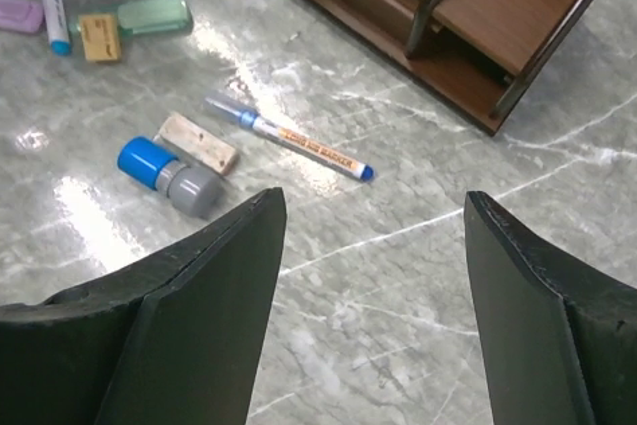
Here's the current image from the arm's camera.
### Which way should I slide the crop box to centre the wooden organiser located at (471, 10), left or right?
Right.

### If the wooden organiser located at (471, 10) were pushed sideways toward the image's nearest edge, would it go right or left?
Right.

